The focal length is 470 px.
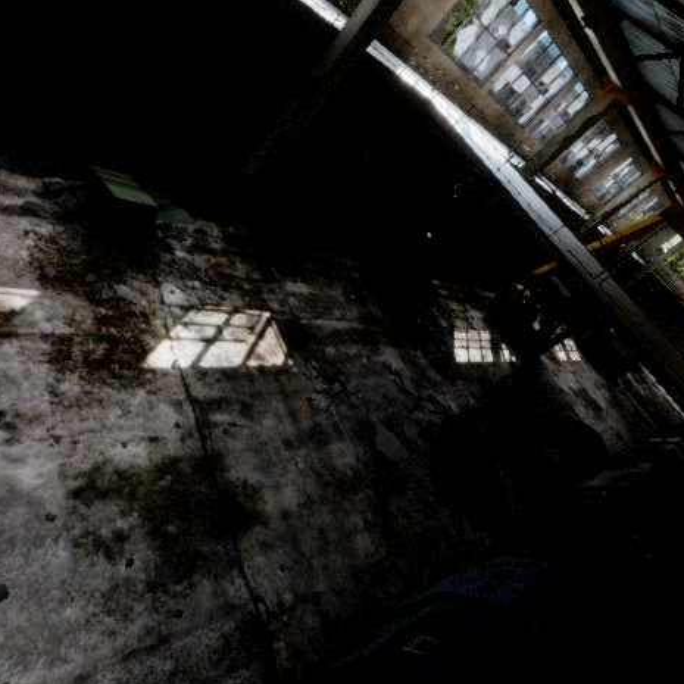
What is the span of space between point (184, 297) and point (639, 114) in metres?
17.4

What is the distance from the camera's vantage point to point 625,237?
2351 cm

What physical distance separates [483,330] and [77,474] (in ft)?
45.1

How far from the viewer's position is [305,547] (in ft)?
21.6

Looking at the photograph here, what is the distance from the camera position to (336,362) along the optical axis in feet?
31.3

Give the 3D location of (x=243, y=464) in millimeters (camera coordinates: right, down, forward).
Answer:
(-1386, 1680, 6675)

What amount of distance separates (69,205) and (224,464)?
4693 mm

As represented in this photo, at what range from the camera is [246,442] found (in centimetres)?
692

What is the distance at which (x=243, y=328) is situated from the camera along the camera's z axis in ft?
27.2

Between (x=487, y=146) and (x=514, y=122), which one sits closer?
(x=487, y=146)

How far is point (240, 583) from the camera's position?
18.7ft

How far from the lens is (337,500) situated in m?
7.46

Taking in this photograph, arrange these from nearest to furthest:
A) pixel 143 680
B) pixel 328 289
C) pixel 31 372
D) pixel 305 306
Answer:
1. pixel 143 680
2. pixel 31 372
3. pixel 305 306
4. pixel 328 289

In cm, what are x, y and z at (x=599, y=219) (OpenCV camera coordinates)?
(1275, -613, 2349)

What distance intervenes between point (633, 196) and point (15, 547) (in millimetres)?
26361

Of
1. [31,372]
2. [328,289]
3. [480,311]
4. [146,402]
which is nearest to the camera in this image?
[31,372]

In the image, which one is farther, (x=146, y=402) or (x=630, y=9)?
(x=630, y=9)

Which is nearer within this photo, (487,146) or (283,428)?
(283,428)

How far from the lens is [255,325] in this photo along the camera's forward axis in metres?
8.55

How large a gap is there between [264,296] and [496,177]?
20.8 ft

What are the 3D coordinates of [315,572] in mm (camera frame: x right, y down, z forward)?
(-364, 3016, 6474)

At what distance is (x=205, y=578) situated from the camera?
5.46 m

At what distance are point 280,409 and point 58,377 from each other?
3306mm
